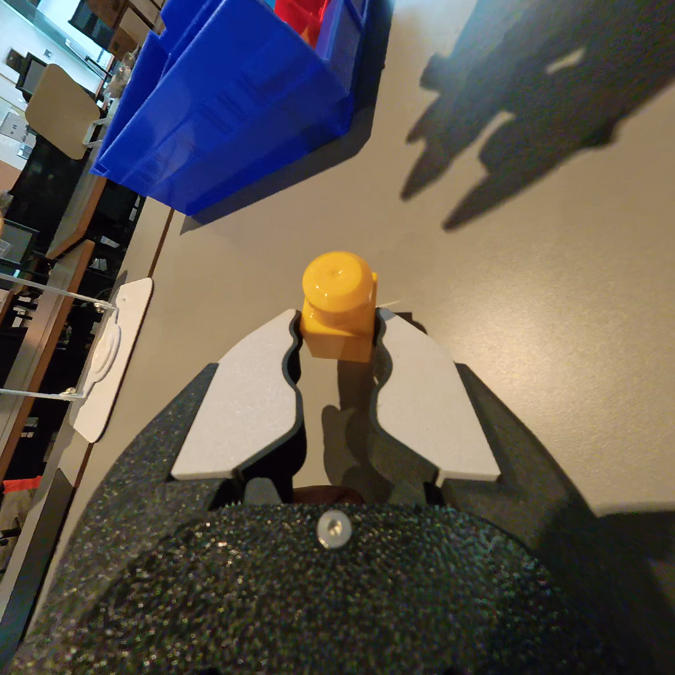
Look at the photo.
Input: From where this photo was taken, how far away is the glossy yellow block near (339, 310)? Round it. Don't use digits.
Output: Four inches.
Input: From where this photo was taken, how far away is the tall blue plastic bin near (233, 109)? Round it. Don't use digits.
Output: Eight inches.
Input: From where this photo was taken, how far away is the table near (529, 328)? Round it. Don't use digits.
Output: Five inches.
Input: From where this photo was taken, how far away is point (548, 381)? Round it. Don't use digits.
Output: Four inches.
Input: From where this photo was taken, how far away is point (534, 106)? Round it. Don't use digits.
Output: Six inches.
